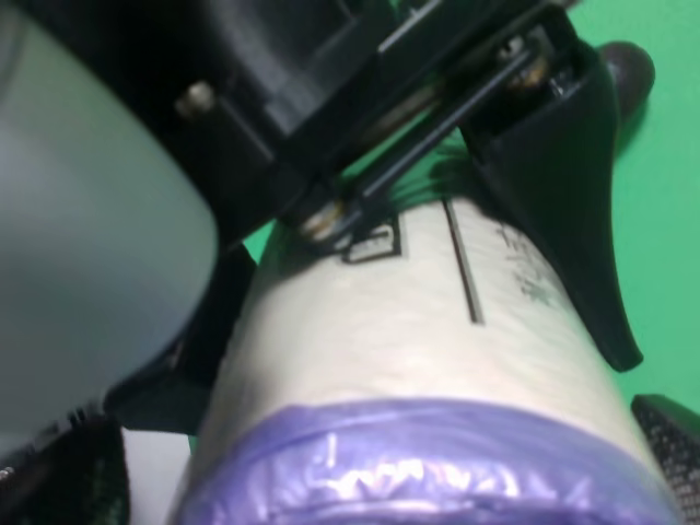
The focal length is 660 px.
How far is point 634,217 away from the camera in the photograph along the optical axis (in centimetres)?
37.4

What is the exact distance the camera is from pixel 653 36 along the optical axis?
0.39 m

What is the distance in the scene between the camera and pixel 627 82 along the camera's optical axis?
35.0 centimetres

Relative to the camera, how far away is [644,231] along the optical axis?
37.2 centimetres

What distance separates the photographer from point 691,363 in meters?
0.36

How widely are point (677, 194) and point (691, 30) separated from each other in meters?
0.10

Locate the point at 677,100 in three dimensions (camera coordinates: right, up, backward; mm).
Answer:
(188, 95, -380)

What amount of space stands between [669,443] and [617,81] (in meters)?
0.28

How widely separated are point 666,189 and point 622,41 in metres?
0.09

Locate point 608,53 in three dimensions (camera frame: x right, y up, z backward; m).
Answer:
(0.139, 0.114, -0.355)

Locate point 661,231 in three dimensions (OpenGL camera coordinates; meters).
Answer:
(0.175, 0.020, -0.371)

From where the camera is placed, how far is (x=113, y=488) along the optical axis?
11.6cm

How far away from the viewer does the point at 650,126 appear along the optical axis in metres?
0.38

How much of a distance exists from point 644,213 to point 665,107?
0.06 metres

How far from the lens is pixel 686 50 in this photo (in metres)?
0.38

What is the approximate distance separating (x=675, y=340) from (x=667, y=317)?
1.3cm

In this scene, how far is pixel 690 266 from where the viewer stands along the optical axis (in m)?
0.36
